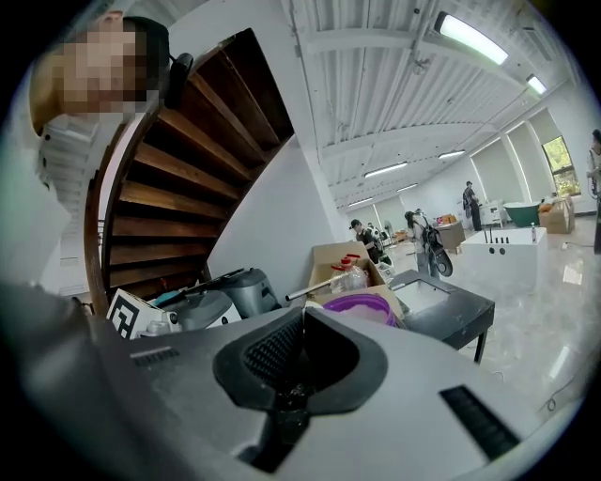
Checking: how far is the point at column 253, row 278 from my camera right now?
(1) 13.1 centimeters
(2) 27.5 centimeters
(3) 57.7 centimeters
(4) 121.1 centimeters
4
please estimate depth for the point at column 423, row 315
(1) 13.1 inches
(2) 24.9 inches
2
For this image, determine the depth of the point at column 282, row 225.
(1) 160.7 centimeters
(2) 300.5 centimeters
1
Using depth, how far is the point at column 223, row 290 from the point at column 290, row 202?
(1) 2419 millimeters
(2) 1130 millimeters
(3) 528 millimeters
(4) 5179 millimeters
2
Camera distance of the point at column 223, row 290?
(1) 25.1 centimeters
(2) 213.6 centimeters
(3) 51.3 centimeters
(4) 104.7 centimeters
4
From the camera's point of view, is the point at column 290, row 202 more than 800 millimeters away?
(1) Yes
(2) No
1
